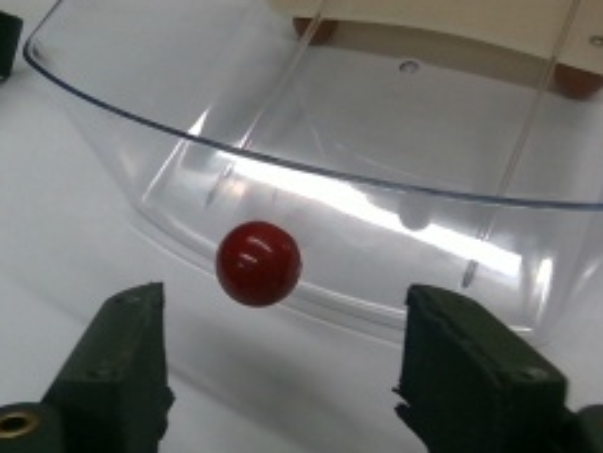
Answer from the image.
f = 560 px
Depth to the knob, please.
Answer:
11.0 cm.
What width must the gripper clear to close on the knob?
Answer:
1.7 cm.
